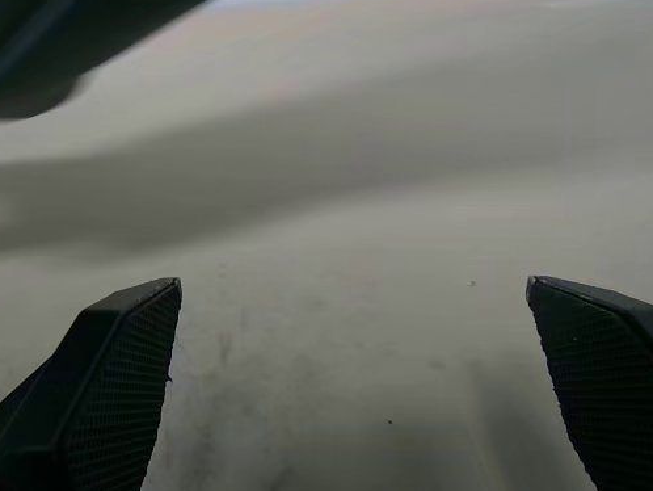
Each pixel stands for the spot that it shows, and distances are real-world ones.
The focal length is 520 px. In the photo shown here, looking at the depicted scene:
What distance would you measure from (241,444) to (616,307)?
3.66 inches

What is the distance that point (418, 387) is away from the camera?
0.460ft

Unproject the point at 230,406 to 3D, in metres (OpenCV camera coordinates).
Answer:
(-0.027, 0.044, 0.142)

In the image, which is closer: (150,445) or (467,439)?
(150,445)

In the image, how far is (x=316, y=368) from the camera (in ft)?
0.491

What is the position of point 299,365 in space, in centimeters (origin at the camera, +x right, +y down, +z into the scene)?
(-0.8, 3.5, 15.1)

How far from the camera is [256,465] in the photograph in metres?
0.127

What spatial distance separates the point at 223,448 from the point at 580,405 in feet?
0.278

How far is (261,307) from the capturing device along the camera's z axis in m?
0.172

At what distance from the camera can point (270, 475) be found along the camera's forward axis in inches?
4.92

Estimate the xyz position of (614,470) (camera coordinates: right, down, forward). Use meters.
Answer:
(0.043, 0.034, 0.080)

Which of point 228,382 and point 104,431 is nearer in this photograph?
point 104,431

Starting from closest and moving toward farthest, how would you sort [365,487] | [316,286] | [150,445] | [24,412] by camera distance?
1. [24,412]
2. [150,445]
3. [365,487]
4. [316,286]

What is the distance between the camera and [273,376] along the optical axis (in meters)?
0.149

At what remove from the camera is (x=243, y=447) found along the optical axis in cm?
13.2

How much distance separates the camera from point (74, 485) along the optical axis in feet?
0.195

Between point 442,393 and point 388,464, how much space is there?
0.024 meters

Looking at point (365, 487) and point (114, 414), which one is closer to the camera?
point (114, 414)

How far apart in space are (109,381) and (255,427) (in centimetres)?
7.5

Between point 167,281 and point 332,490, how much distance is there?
2.49 inches

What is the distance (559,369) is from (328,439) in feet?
0.199

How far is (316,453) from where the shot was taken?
5.06 inches

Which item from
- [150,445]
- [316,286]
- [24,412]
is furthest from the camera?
[316,286]
